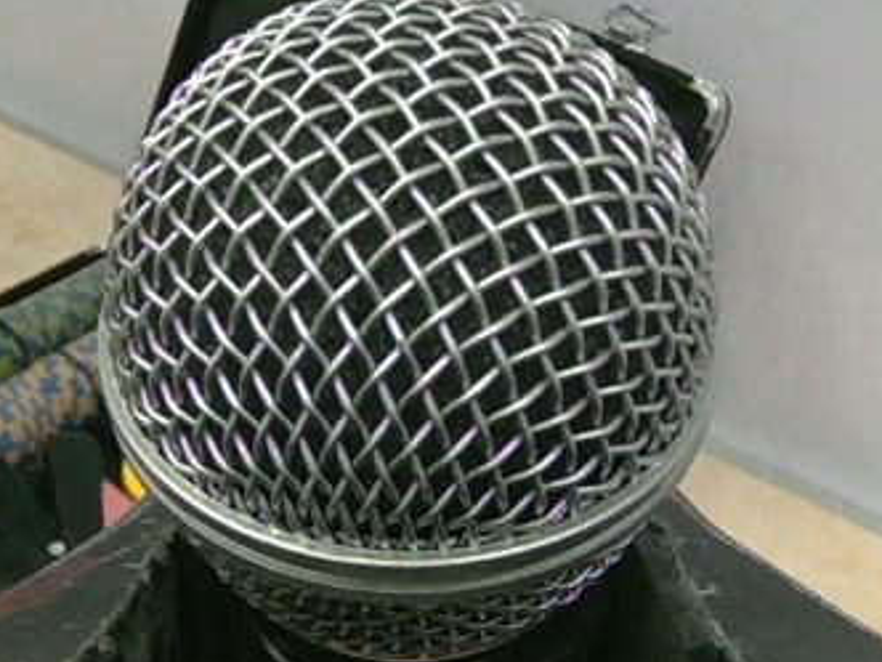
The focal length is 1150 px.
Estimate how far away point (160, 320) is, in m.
0.090
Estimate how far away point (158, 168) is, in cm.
9.3
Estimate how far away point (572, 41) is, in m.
0.097
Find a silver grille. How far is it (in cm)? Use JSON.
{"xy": [415, 307], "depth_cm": 8.3}
